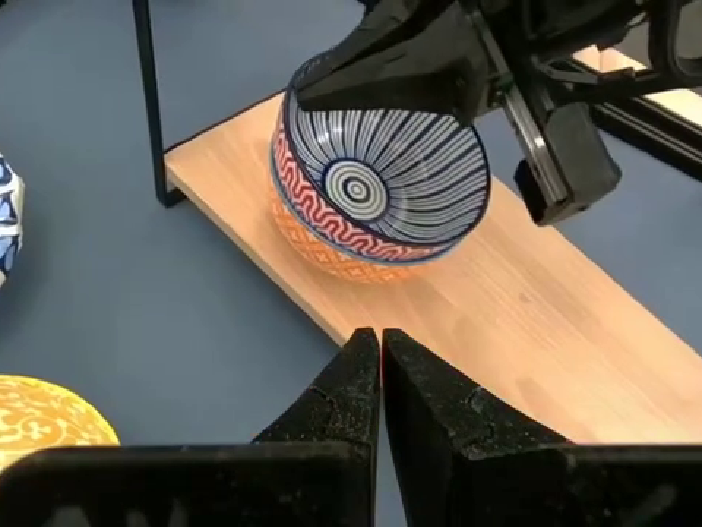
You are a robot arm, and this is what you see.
depth of point (x=195, y=34)
Options: 41.9 cm | 68.0 cm
41.9 cm
I need the actual distance from point (x=619, y=372) to point (x=664, y=419), not the on-screen one.
Options: 4.1 cm | 2.9 cm | 2.0 cm
4.1 cm
What distance separates point (x=497, y=423) from the camera?
Options: 1.9 cm | 1.0 cm | 6.4 cm | 3.4 cm
6.4 cm
Which has the larger distance to the camera, point (x=87, y=287) or point (x=307, y=92)?
Options: point (x=307, y=92) | point (x=87, y=287)
point (x=87, y=287)
nearer the camera? point (x=407, y=62) or point (x=619, y=372)
Options: point (x=407, y=62) | point (x=619, y=372)
point (x=407, y=62)
